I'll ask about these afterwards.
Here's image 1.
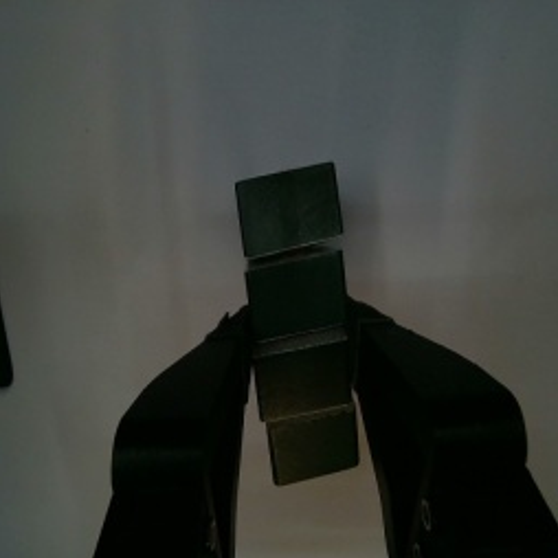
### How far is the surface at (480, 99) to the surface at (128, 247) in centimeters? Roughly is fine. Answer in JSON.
{"result_cm": 19}

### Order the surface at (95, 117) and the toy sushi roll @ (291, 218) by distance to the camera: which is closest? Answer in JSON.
{"result": "toy sushi roll @ (291, 218)"}

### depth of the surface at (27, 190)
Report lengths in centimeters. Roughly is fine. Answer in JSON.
{"result_cm": 19}

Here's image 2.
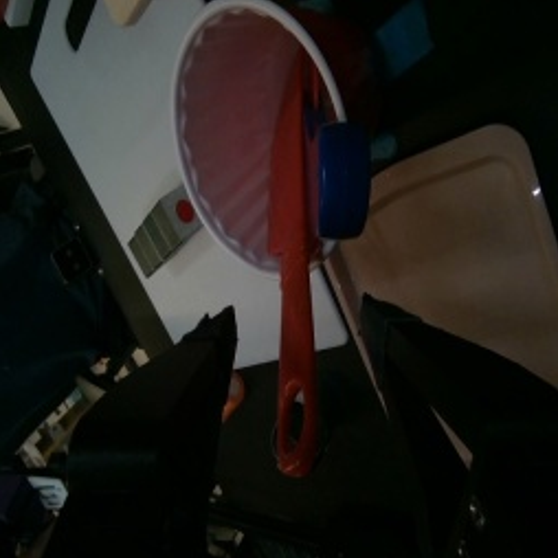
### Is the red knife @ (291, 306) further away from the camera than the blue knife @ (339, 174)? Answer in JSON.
{"result": true}

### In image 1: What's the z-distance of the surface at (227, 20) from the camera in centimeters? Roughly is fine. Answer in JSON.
{"result_cm": 17}

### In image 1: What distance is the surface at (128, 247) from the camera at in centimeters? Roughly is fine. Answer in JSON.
{"result_cm": 19}

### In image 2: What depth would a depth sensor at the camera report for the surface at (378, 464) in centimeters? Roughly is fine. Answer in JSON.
{"result_cm": 36}

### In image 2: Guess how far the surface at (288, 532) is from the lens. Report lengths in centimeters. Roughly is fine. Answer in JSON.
{"result_cm": 50}

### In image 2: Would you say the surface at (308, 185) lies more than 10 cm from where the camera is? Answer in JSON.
{"result": true}

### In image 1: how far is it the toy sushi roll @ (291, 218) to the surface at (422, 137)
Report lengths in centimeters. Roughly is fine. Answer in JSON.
{"result_cm": 9}

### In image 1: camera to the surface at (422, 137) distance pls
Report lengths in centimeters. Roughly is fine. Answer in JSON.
{"result_cm": 16}

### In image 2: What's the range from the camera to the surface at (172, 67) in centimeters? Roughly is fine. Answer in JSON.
{"result_cm": 31}

